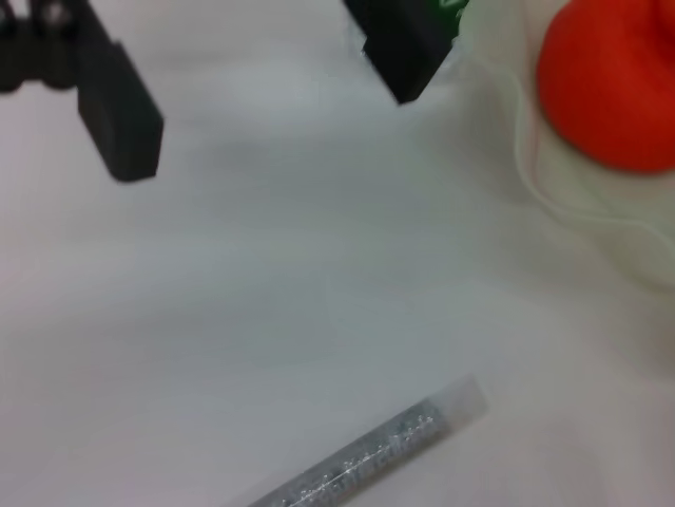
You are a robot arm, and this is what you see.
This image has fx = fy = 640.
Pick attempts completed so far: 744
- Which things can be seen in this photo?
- Gripper fingers, a red object, a pale dish-like item, a wrapped stick, a bit of green
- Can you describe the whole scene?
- Two dark gripper fingers reach in from the top over a plain, pale surface. A rounded red object rests in a pale dish-like item at the upper right, and a slim item in a clear wrapper lies near the bottom. The picture is a little blurry.
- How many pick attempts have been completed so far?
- So far, 744 pick attempts have been completed.
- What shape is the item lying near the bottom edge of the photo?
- It is long, thin and straight, like a stick.
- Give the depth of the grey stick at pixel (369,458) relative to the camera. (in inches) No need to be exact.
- It's about 8 inches away.
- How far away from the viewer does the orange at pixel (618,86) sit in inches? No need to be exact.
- It's roughly 10 inches from the lens.
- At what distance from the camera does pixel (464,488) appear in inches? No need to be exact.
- Roughly 9 inches.
